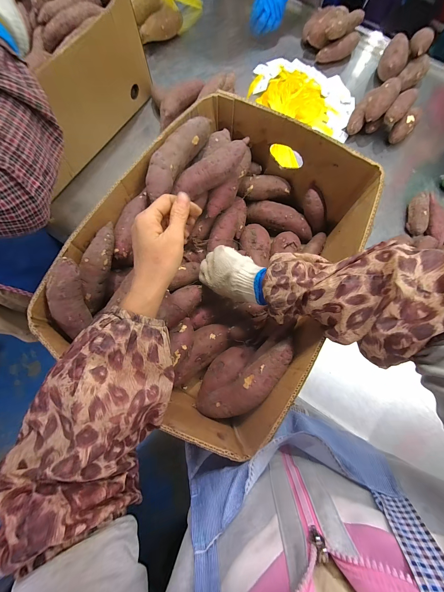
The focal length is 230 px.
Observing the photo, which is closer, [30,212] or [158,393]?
[158,393]

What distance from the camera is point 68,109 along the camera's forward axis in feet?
1.73

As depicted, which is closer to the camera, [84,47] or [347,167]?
[347,167]

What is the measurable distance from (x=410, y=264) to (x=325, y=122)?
65.7 cm

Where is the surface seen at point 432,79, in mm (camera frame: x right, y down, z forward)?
(690, -711, 754)

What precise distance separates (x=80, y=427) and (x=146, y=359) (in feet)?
0.25

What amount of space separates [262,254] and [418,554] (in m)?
0.45

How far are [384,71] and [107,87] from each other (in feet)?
2.54

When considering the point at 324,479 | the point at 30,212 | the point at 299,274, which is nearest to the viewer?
the point at 324,479

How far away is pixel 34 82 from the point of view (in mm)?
323

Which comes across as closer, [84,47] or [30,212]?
[30,212]

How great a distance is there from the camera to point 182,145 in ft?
1.27

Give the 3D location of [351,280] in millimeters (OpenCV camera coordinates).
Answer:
(141, -16, 251)

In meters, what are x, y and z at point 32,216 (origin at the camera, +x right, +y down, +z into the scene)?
(-0.274, -0.115, 0.333)

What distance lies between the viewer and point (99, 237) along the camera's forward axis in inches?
14.00

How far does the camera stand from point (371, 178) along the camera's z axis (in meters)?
0.40

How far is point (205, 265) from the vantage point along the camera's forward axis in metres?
0.42

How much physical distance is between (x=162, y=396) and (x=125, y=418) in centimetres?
4.1

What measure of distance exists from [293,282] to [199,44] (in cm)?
90.3

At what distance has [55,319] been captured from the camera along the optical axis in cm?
31.2

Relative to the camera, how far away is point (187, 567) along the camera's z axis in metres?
0.19

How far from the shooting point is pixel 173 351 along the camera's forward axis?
1.234 ft

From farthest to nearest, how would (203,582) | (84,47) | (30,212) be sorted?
(84,47), (30,212), (203,582)
